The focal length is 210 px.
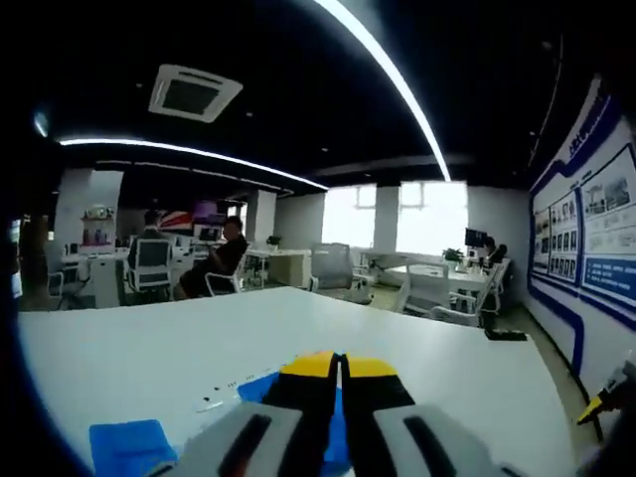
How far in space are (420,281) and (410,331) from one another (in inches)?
54.37

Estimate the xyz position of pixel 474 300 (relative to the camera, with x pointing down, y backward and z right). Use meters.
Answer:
(0.372, -1.459, 1.213)

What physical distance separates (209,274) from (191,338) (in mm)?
1705

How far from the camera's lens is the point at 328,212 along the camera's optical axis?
5395mm

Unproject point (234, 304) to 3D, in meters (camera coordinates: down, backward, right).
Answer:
(0.187, -0.741, -0.388)

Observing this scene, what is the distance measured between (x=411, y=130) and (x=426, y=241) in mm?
2508

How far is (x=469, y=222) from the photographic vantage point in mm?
3711

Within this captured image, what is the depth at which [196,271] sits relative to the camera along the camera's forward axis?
194.8cm

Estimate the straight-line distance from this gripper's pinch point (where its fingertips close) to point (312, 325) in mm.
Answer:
540

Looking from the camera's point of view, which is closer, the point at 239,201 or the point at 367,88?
the point at 367,88

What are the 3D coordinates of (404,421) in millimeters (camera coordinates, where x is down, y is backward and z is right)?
(52, -47, 23)

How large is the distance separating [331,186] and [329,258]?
11.595 ft

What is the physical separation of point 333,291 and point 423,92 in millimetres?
2412

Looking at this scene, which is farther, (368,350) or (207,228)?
(207,228)

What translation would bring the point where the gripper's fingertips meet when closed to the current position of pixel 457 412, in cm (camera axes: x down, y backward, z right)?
(21.4, -10.7, 21.5)

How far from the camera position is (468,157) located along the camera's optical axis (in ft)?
9.357

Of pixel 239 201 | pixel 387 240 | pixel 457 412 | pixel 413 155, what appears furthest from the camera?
pixel 239 201

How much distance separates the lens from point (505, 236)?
10.579 ft

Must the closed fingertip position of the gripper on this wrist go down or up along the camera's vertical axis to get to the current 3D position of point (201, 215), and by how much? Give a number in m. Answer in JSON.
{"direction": "up", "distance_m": 0.669}

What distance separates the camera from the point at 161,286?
1.762 m

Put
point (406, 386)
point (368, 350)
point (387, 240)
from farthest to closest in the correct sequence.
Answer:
point (387, 240) > point (368, 350) > point (406, 386)

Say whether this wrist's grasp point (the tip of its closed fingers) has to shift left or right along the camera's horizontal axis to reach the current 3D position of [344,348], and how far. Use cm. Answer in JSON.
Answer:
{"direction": "right", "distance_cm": 3.3}

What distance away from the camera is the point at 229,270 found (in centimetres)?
198.2

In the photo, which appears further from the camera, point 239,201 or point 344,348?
point 239,201

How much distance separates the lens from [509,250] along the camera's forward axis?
10.367 ft

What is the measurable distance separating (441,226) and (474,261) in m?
1.238

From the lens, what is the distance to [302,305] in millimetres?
837
